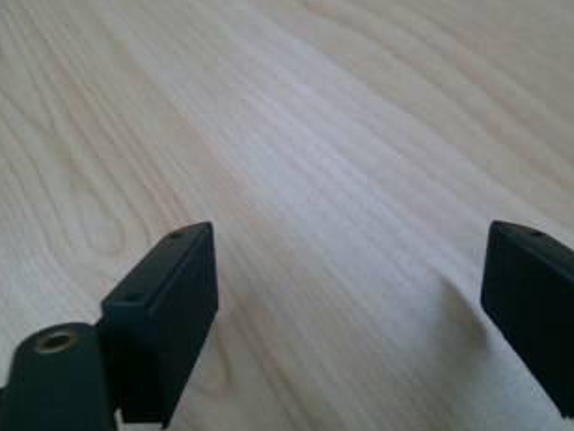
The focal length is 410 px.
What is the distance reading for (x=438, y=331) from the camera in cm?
10.4

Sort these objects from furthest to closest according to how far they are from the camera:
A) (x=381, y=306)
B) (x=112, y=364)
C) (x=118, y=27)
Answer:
(x=118, y=27) > (x=381, y=306) > (x=112, y=364)

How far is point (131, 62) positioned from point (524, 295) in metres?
0.149

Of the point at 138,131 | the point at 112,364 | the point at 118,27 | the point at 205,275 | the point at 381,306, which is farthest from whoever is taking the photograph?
the point at 118,27

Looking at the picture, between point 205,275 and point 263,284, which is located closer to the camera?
point 205,275

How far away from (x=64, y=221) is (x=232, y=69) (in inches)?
3.00

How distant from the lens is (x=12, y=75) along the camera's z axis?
0.153 m

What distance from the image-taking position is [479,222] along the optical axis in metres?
0.118

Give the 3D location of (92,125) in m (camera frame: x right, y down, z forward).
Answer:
(-0.065, -0.030, 0.141)

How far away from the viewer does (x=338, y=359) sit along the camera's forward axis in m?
0.102

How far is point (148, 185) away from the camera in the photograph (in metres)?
0.129

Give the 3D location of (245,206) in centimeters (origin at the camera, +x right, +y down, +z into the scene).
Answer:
(-1.2, -0.3, 12.4)

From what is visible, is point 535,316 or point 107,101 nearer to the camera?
point 535,316

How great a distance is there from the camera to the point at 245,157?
0.434ft

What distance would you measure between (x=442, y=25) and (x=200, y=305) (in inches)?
5.68

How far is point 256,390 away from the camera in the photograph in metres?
0.100

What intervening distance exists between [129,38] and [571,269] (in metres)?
0.164

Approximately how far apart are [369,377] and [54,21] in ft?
0.577

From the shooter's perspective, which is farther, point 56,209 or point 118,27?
point 118,27

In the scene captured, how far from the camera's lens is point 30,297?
114 millimetres

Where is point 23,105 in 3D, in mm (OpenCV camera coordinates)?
(-91, -38, 146)

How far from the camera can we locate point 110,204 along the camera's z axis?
12.6 centimetres
